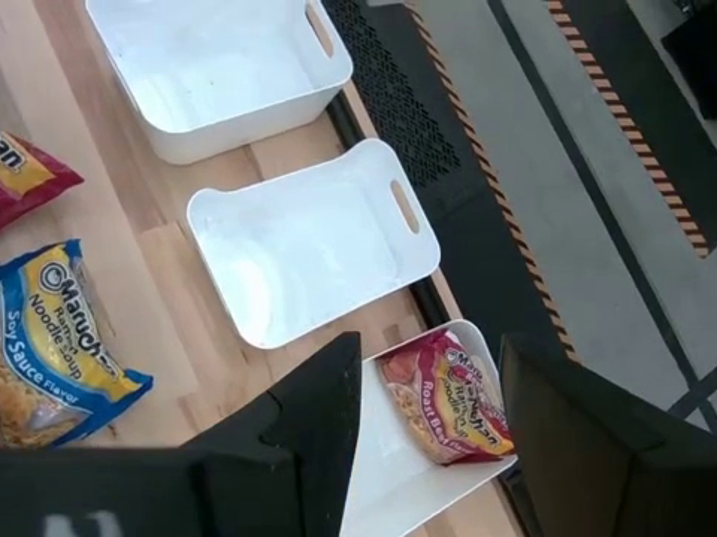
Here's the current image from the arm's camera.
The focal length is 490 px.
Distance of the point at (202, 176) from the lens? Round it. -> Estimated at 47 cm.
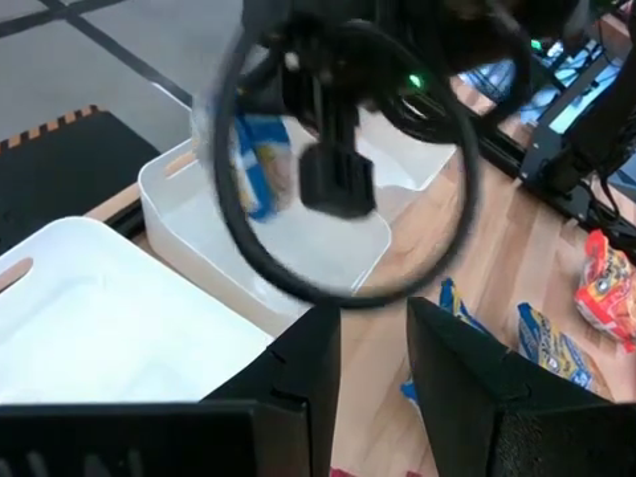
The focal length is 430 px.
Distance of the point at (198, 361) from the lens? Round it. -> Estimated at 35 cm.
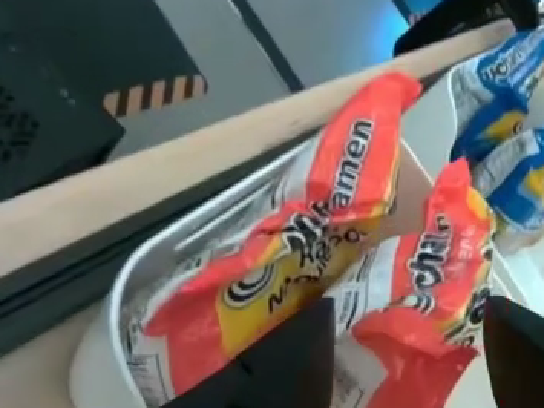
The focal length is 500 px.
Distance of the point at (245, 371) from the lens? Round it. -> Estimated at 7 cm.
